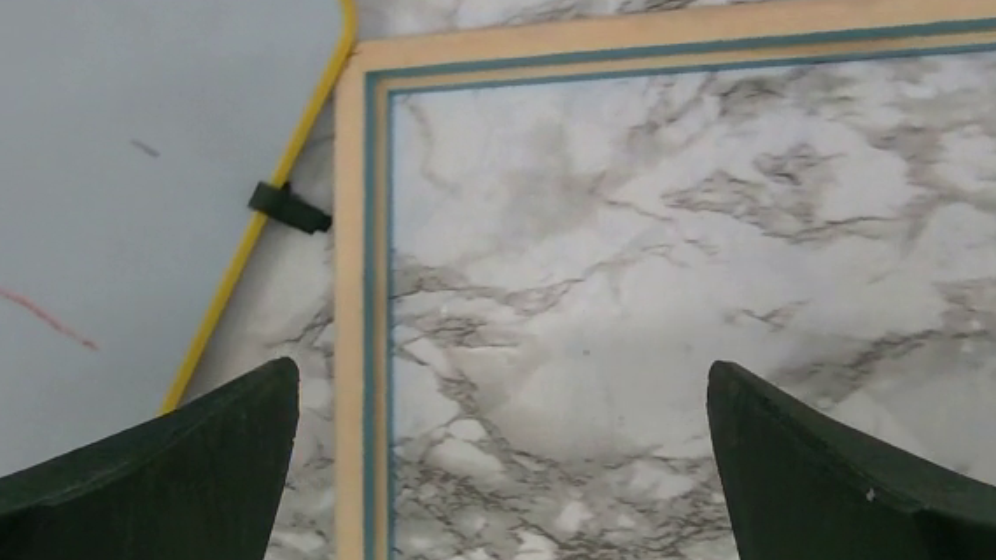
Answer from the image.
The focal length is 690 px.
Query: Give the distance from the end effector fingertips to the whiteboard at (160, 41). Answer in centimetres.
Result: 21.5
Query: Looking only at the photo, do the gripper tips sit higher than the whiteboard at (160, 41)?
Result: no
